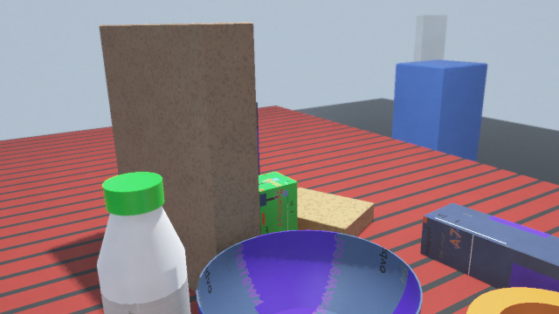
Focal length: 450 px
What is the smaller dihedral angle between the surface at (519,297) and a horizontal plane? 0°
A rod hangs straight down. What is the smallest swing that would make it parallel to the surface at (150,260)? 20°
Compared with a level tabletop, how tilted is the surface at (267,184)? 2°
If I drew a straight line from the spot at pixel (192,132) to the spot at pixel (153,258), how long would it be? 127 mm
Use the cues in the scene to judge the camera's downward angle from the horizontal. 17°
